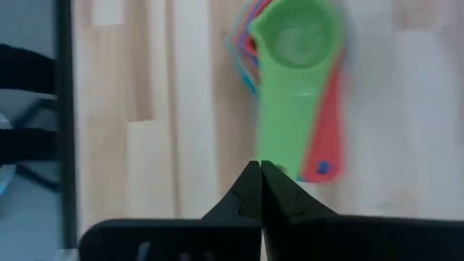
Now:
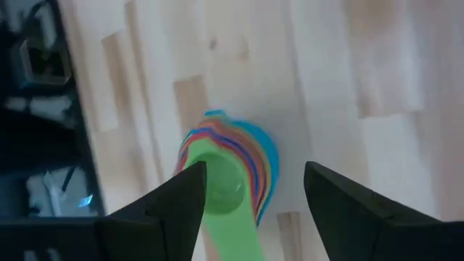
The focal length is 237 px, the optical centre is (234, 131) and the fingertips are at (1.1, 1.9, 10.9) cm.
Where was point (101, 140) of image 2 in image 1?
[92, 37]
